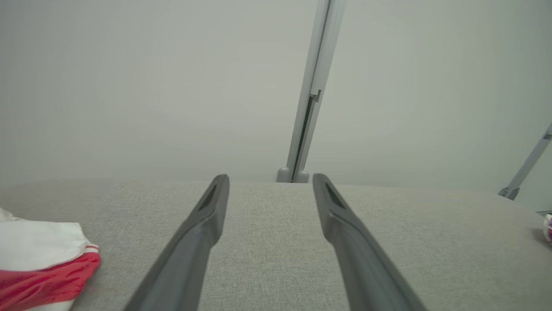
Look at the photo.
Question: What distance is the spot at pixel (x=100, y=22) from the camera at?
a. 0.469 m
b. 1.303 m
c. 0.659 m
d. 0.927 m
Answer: a. 0.469 m

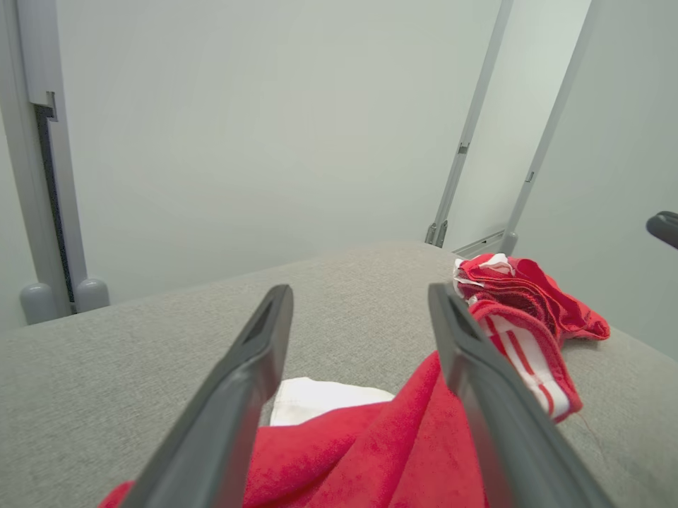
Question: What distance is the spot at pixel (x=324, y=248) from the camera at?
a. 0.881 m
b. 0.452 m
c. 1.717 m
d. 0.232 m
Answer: a. 0.881 m

